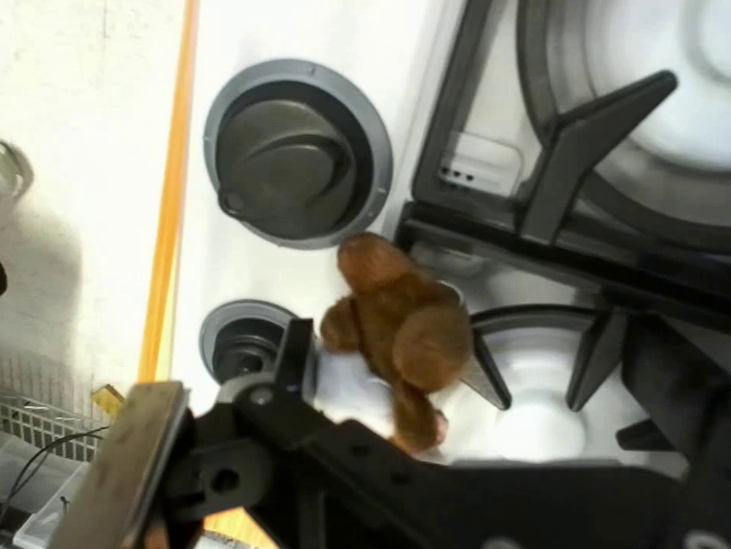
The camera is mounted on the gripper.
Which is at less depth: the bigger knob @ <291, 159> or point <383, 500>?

The closer one is point <383, 500>.

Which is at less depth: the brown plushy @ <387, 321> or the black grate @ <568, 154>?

The closer one is the black grate.

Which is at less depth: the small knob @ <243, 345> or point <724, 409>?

The closer one is point <724, 409>.

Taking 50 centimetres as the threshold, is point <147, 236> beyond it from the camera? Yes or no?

Yes

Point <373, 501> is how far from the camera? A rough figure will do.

I'd say 0.08 metres.

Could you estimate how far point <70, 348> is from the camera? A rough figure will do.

About 1.08 metres from the camera.

